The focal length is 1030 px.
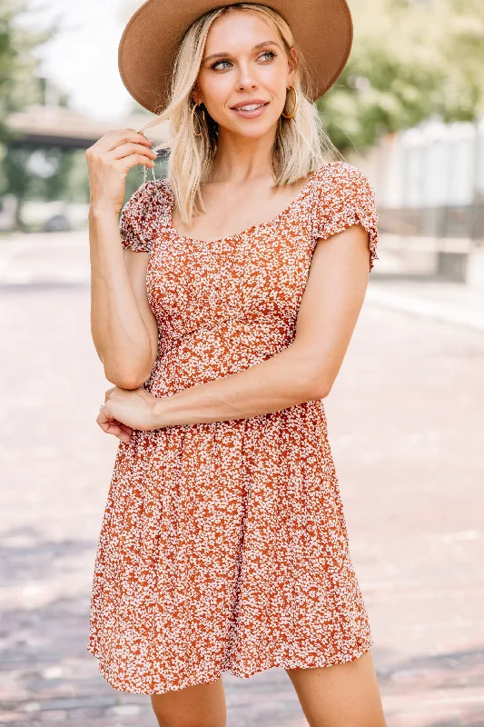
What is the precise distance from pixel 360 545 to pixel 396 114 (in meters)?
23.4

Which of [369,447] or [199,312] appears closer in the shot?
[199,312]

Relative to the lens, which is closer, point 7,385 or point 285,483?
point 285,483

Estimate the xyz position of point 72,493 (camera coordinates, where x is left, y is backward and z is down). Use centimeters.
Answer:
(104, -631, 80)

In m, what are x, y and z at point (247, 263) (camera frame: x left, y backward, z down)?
(-0.01, -2.19, -0.21)

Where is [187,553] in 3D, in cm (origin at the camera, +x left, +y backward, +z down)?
(12, -222, 41)

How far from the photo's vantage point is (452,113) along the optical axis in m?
27.6

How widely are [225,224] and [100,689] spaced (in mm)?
2129

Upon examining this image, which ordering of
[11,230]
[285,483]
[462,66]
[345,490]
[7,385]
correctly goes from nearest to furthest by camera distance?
[285,483]
[345,490]
[7,385]
[462,66]
[11,230]

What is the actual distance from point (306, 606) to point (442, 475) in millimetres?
4703

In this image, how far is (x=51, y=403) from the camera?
938cm

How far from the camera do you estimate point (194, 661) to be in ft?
7.30

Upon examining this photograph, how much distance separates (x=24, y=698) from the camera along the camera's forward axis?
365 cm

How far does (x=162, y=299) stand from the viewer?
2.27m

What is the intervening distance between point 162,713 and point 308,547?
1.74 ft

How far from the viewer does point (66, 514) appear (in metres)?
5.88

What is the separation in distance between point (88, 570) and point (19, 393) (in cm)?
521

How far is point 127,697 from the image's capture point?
368 centimetres

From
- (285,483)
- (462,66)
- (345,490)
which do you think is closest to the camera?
(285,483)

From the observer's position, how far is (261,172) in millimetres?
2354

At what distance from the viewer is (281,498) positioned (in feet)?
7.25

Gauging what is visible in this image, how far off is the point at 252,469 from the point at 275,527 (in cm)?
13

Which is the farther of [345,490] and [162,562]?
[345,490]
